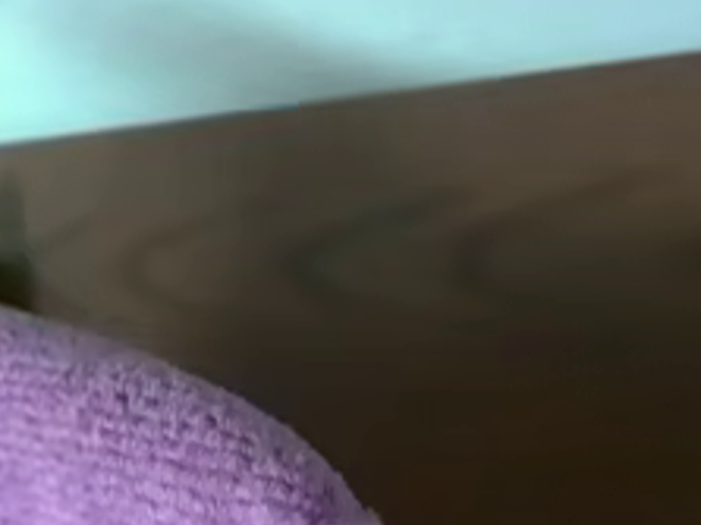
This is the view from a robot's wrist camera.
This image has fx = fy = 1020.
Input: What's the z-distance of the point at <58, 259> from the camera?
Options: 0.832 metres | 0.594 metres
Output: 0.594 metres
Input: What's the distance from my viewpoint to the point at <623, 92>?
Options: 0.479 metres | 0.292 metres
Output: 0.479 metres
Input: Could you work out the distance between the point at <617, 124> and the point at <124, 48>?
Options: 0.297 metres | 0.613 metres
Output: 0.297 metres
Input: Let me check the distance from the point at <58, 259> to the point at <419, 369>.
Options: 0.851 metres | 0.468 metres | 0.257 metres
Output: 0.257 metres
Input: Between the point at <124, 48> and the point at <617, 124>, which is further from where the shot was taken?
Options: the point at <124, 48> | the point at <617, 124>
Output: the point at <124, 48>
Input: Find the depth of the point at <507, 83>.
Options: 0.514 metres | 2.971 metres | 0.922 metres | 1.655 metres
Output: 0.514 metres
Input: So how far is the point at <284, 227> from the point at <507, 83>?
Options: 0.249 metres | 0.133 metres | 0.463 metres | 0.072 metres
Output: 0.133 metres
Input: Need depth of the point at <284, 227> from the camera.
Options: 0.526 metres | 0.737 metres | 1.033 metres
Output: 0.526 metres
